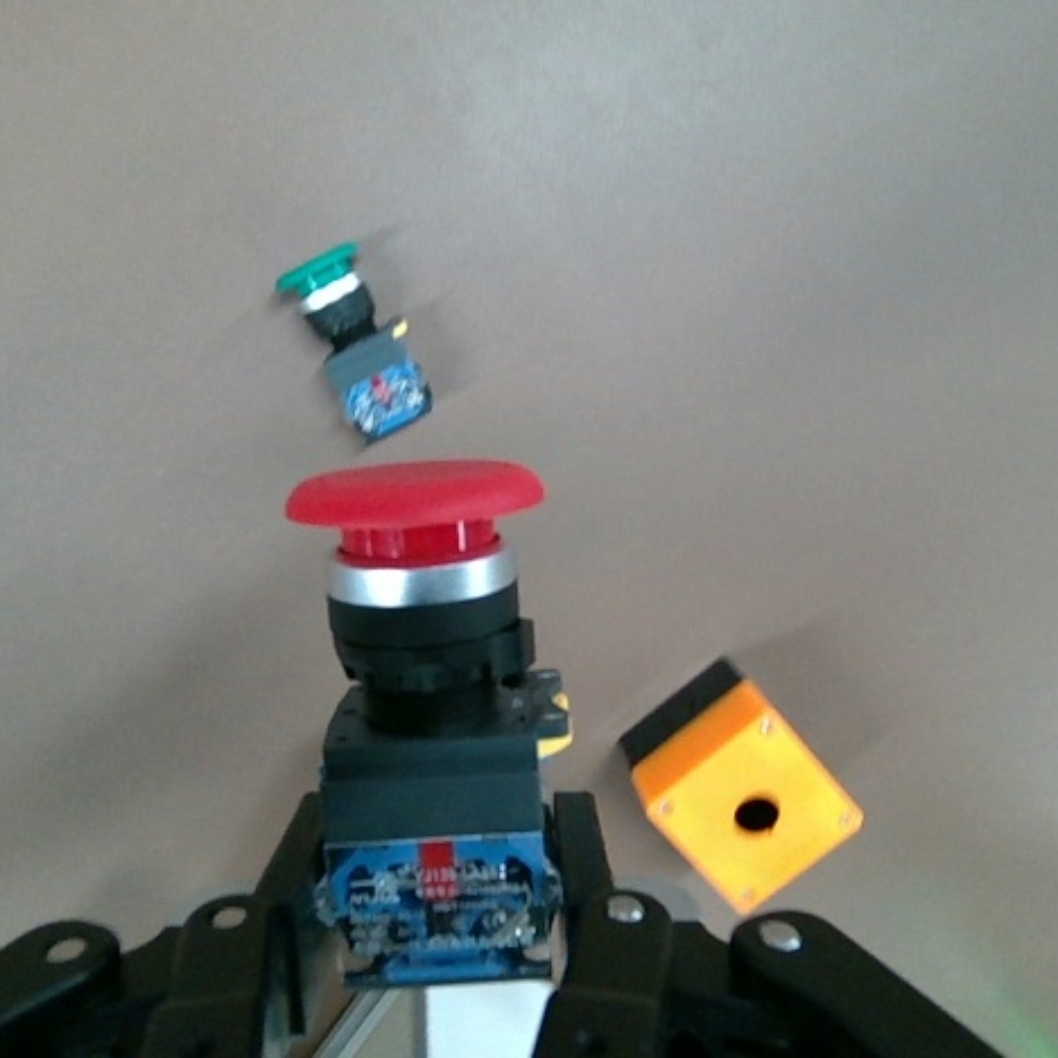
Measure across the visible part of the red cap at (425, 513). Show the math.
True size ≈ 3.4 cm
Edge pixels: (300, 522), (530, 507)
Size in the image = √((530 - 300)² + (522 - 507)²) = 230 px
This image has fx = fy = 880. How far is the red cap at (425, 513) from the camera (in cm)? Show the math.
Distance from the camera = focal length × true size / size in the image = 880 × 3.4 / 230 = 13.0 cm
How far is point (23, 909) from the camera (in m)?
0.443
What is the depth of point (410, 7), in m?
0.358
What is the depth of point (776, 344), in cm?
40.6
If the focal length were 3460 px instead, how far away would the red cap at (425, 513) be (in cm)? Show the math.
Distance from the camera = focal length × true size / size in the image = 3460 × 3.4 / 230 = 51.1 cm
